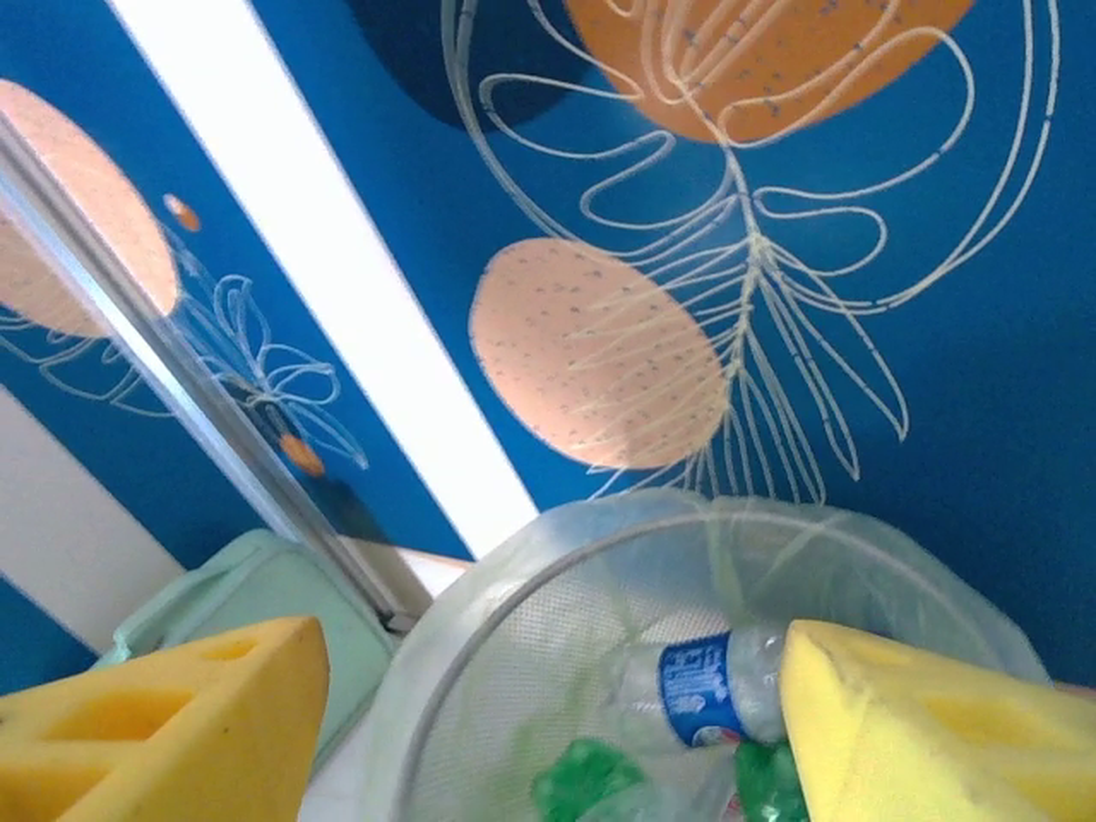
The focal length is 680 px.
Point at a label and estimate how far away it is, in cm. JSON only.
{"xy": [694, 677], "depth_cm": 35.2}
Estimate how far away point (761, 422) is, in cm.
36.2
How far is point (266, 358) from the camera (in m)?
0.621
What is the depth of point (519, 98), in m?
0.312
